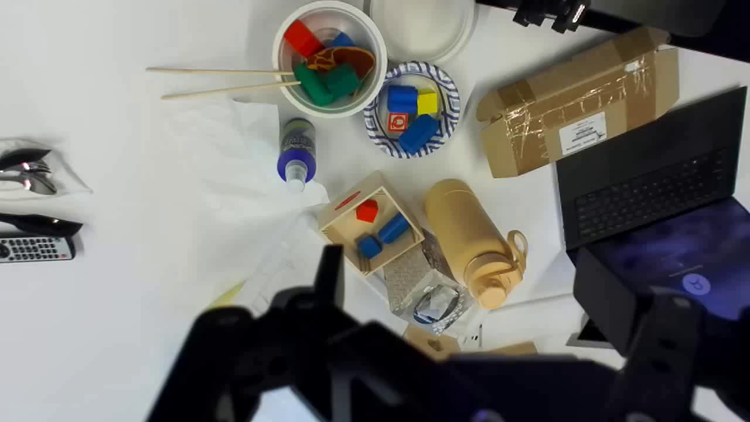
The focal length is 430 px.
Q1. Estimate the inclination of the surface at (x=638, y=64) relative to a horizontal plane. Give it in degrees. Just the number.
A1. 2

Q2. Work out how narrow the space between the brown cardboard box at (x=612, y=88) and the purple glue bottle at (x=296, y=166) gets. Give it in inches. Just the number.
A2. 9.9

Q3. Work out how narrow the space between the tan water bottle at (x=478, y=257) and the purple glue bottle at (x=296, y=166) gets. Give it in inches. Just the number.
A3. 8.6

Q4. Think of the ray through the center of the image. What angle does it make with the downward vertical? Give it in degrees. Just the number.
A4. 30

